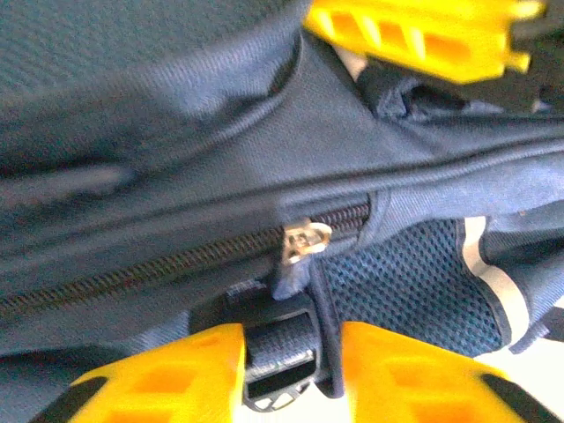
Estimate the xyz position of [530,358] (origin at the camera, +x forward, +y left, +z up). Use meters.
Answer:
(0.233, -0.171, -0.100)

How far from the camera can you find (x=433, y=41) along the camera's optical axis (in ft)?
0.211

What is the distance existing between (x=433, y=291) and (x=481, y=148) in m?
0.054

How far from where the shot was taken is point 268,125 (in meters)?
0.091

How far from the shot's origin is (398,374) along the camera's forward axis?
7.0cm

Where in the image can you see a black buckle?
(280,348)

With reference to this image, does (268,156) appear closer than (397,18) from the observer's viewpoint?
No

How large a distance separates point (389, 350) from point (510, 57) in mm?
59

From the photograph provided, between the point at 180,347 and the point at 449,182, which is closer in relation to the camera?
the point at 180,347

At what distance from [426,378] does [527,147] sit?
0.075m

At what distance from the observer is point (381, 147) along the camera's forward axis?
10.0 cm

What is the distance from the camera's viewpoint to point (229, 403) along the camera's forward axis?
0.077 meters

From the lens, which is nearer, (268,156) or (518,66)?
(518,66)

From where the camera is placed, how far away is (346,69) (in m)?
0.094

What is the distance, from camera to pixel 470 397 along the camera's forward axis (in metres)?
0.057

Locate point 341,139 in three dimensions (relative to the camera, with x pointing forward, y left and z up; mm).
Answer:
(97, -17, 20)

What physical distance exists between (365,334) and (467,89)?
2.28 inches

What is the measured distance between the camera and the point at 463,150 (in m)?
0.098
